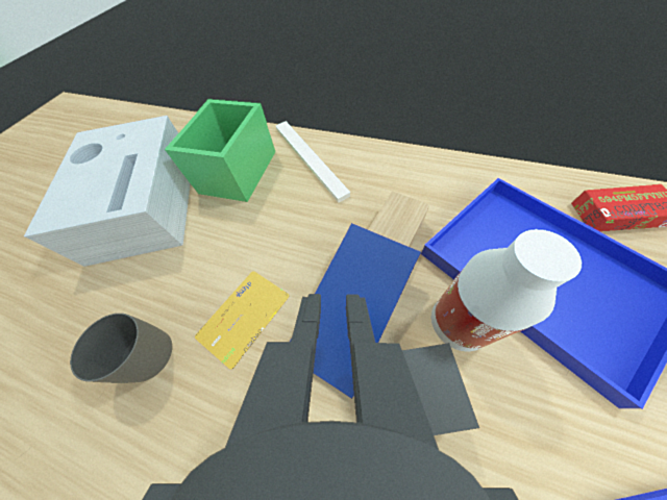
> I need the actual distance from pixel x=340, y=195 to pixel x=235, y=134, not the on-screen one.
140 millimetres.
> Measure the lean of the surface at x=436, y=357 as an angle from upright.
90°.
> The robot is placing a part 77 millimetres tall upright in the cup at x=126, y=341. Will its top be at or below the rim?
No.
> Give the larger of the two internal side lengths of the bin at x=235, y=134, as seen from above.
89 millimetres.
